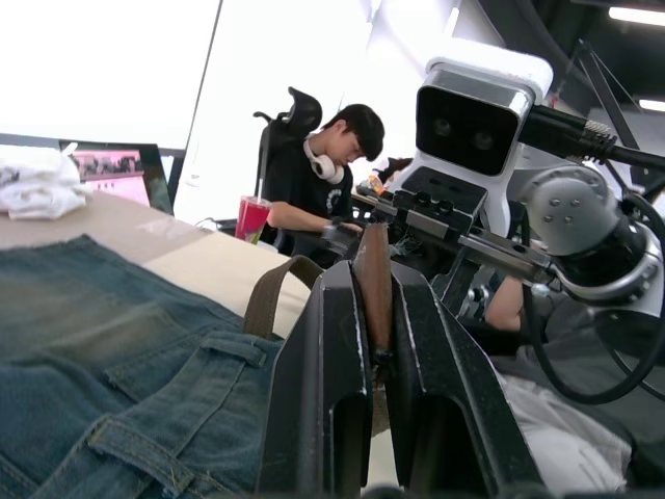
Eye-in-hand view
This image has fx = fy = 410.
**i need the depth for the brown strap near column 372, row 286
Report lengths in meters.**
about 0.077 m

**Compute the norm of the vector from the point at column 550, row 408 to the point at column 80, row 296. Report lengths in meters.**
about 0.867 m

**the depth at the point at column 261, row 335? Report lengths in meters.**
about 0.385 m

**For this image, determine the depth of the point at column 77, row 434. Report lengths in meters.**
about 0.224 m

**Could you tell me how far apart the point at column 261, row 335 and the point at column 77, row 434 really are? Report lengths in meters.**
about 0.178 m

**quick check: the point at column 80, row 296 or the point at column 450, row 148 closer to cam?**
the point at column 450, row 148

